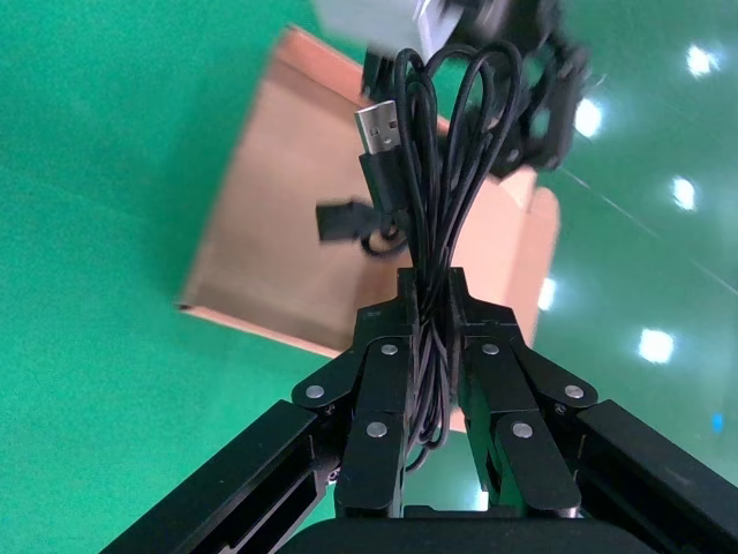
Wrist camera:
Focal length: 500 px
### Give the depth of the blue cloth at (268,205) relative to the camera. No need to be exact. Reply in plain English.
I can't spot any blue cloth.

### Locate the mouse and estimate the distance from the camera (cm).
I don't see any mouse in this image.

